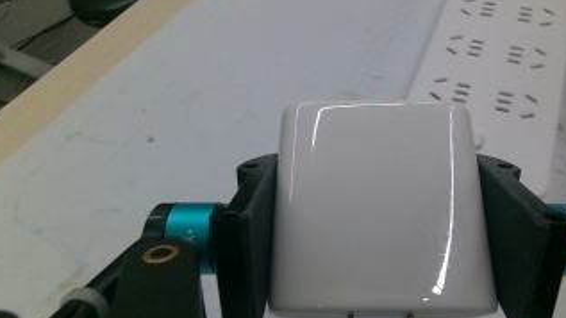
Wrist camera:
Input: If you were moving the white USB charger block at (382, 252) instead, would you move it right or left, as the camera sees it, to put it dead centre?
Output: left
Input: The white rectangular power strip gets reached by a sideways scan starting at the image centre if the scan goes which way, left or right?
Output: right
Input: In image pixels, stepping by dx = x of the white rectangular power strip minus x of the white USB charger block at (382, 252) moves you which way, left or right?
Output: right
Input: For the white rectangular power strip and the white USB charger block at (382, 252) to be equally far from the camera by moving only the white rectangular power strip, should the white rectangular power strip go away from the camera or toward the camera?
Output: toward the camera
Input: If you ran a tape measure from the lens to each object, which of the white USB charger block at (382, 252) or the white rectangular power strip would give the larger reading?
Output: the white rectangular power strip
